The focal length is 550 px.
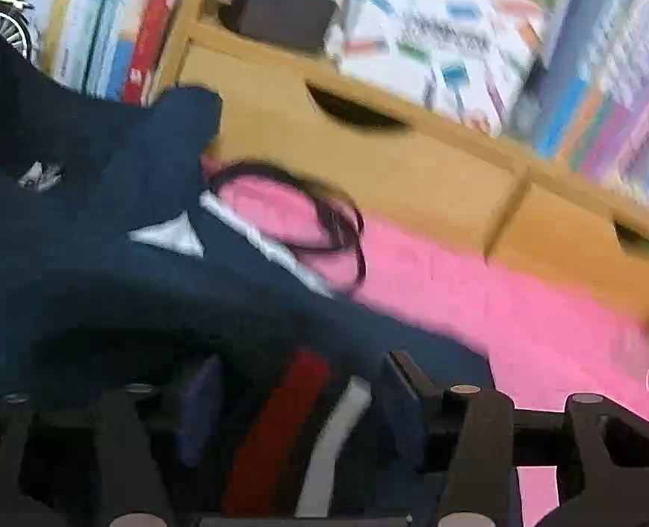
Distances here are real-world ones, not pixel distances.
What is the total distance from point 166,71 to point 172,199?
0.424 ft

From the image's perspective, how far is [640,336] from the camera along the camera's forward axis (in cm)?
29.6

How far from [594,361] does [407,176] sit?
15.9cm

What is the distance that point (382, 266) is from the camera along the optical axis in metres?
0.288

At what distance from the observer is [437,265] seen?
11.97 inches

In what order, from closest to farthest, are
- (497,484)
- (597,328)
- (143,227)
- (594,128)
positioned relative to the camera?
(497,484), (143,227), (597,328), (594,128)

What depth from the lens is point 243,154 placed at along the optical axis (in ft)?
1.105

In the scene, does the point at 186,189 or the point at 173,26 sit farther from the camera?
the point at 173,26

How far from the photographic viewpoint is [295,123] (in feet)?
1.083

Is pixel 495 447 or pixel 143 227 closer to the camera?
pixel 495 447

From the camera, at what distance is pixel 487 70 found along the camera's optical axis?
0.320 metres

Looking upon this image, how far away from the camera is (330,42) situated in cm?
31.9

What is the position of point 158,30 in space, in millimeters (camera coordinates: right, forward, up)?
(-102, 315, 142)

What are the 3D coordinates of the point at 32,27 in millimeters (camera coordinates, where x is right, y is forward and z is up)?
(-208, 336, 165)

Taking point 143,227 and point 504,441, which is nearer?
point 504,441

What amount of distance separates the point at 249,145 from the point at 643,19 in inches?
11.10

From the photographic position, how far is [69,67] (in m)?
0.351

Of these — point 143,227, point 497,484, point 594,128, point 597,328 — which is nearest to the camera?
point 497,484

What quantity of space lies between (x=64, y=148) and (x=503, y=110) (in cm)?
25.7

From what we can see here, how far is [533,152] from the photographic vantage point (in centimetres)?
34.1

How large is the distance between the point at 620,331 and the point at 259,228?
21.3 cm

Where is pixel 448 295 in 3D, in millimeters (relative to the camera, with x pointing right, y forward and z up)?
(63, 281, -17)

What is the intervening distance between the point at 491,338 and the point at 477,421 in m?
0.184
